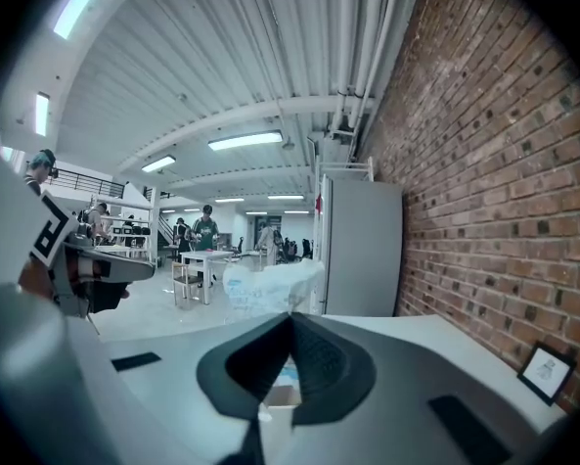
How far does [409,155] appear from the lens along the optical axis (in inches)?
30.92

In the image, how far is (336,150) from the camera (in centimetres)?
213.3

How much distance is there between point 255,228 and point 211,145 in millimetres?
2590

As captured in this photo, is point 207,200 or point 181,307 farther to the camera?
point 207,200

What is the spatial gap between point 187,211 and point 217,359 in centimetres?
533.3

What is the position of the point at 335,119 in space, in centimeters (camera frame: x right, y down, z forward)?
(55.0, -138.7, 151.5)

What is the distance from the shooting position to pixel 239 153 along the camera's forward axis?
2.845 m

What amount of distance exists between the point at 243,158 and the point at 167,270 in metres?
3.694

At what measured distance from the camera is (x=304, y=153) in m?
2.861

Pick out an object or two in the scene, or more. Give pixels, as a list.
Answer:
- wad [270,279]

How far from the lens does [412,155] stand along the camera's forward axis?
29.51 inches

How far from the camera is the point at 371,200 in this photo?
0.866 m

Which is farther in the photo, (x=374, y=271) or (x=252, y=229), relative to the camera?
(x=252, y=229)

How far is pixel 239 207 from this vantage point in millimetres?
4211

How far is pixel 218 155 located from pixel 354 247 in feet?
10.877

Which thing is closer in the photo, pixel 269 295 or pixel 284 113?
pixel 269 295

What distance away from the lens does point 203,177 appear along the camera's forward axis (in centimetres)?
381.2

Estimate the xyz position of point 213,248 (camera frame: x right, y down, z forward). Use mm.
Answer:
(-1398, 278, 2523)
